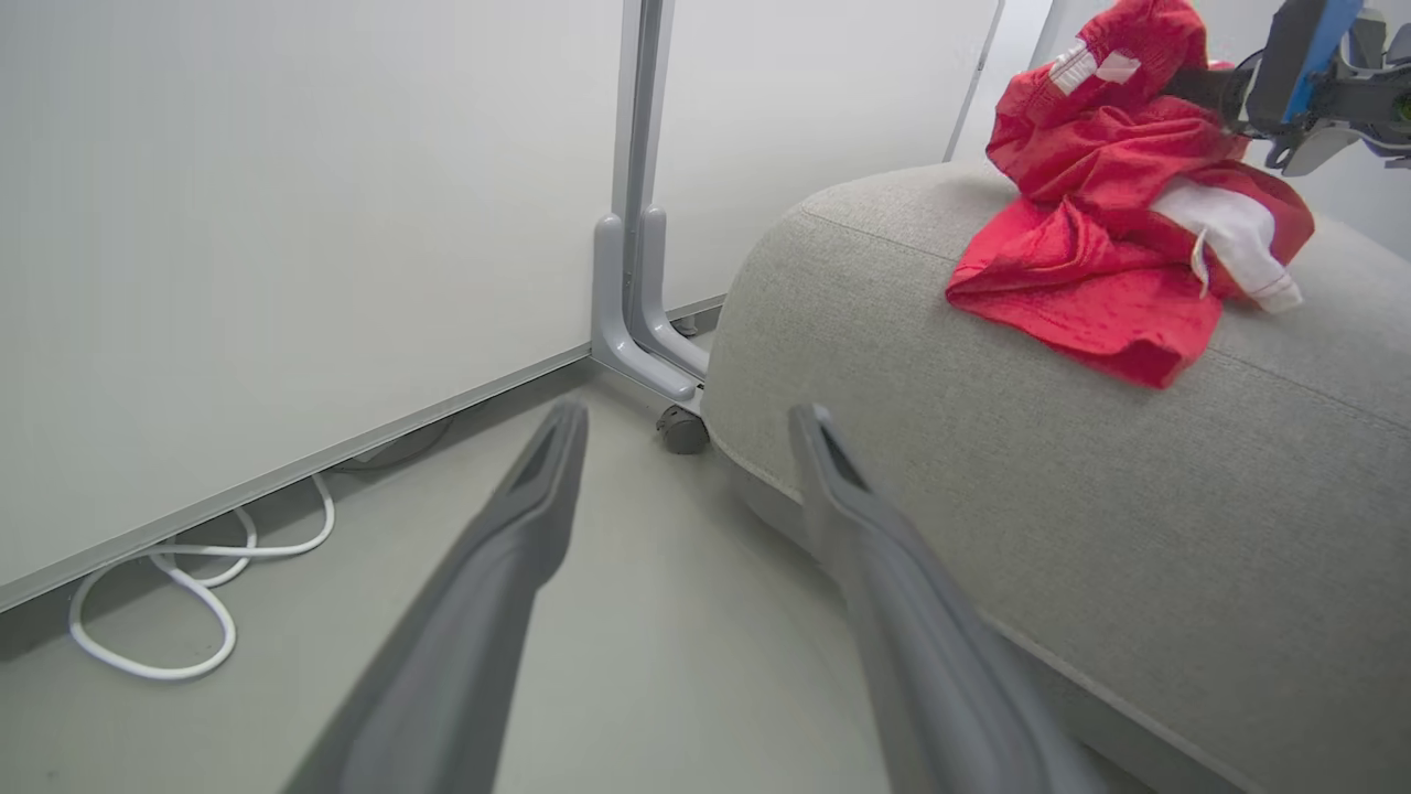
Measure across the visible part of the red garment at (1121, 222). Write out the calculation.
Real span ≈ 18.7 cm
Opposite edges: (1014, 79), (1209, 339)
Apparent span = √((1209 − 1014)² + (339 − 79)²) = 325 px
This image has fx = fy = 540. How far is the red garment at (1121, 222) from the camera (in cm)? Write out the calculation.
Depth = focal length × real span / apparent span = 540 × 18.7 / 325 = 31.1 cm
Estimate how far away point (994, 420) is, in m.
0.321
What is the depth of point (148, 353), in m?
0.340
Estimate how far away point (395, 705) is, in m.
0.054
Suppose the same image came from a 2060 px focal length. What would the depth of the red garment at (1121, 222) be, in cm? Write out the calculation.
Depth = focal length × real span / apparent span = 2060 × 18.7 / 325 = 118.5 cm
